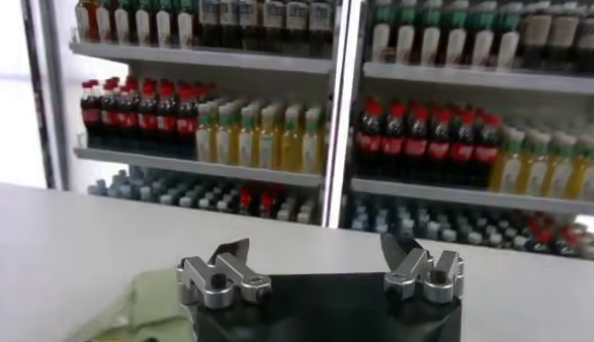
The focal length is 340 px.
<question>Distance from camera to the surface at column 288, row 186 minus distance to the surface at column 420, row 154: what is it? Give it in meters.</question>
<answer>It's 0.293 metres deeper.</answer>
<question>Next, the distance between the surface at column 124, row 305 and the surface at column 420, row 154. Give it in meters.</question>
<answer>Just about 0.902 metres.</answer>
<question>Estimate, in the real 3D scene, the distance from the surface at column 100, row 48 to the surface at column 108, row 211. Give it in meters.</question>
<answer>Around 0.814 metres.</answer>
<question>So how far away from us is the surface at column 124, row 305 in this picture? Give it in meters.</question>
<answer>Its depth is about 0.350 metres.</answer>
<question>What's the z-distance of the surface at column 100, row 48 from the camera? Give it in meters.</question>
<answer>Maybe 1.130 metres.</answer>
